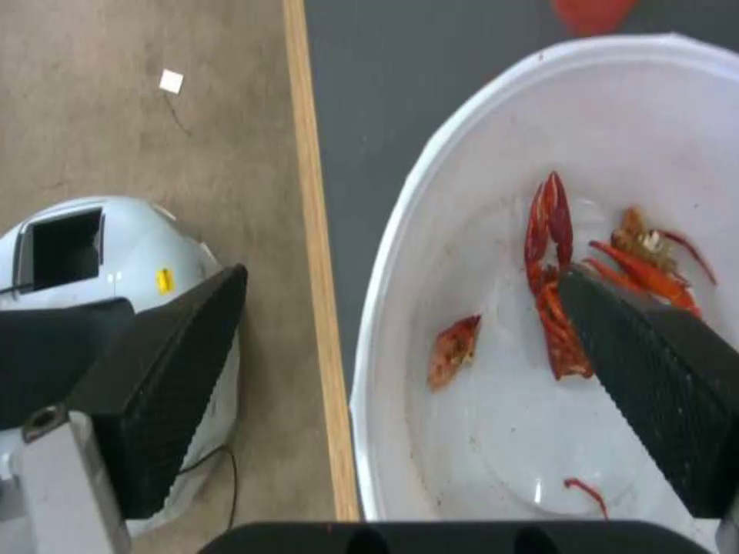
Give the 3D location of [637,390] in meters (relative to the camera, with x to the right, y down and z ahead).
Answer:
(0.062, 0.020, 0.086)

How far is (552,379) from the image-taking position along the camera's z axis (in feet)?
0.775

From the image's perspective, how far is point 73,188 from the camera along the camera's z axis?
1.073 meters

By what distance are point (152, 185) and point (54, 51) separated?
46.0 cm

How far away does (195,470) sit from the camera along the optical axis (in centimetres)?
81.2

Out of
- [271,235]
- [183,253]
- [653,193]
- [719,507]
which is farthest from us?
[271,235]

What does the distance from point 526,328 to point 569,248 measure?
46 mm

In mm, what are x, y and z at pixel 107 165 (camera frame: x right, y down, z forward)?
(-767, -240, 1075)

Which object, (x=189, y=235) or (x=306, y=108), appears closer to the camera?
(x=306, y=108)

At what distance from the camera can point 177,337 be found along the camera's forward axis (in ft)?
0.279

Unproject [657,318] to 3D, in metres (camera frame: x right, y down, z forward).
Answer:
(0.065, 0.007, 0.084)

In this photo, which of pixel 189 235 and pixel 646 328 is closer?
pixel 646 328

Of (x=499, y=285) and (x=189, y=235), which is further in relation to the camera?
(x=189, y=235)

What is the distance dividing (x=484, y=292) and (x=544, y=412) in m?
0.067

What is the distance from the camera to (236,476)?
97.6cm

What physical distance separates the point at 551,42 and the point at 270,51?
1.002m

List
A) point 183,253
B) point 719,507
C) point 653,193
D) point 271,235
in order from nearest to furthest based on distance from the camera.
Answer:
point 719,507 → point 653,193 → point 183,253 → point 271,235

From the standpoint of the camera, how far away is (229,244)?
103.7 centimetres

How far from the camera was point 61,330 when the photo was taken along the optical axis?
0.682 m

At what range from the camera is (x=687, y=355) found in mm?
74

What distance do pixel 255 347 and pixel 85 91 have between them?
0.783m

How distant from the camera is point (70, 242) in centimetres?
85.3

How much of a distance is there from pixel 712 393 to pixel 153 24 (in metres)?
1.395
